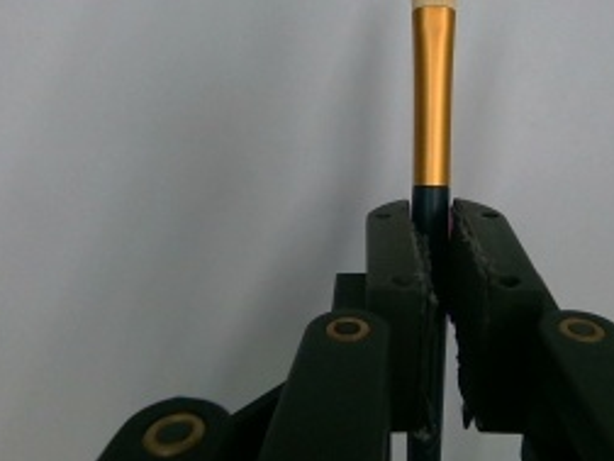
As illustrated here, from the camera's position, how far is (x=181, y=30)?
150 mm

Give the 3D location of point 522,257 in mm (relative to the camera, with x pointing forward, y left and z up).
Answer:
(79, -34, -4)

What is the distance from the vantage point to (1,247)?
153 mm

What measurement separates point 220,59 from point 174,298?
0.065 meters

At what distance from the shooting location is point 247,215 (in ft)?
0.473

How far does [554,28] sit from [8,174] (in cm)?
15.4

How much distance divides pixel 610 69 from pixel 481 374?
0.105m

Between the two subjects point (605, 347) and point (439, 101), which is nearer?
point (605, 347)

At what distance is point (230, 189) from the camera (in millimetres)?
145

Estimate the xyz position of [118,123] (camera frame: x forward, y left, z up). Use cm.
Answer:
(15.1, 5.0, 2.9)

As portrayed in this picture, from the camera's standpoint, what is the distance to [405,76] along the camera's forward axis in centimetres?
14.1

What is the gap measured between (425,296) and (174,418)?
0.119 feet

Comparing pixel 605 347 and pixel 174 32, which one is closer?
pixel 605 347

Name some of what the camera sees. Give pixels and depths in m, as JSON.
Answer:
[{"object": "small makeup brush", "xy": [432, 76], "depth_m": 0.090}]

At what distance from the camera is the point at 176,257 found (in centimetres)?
14.6

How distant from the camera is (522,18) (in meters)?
0.137

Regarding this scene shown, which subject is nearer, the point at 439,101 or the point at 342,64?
the point at 439,101

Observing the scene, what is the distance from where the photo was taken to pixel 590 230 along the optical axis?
0.431 ft
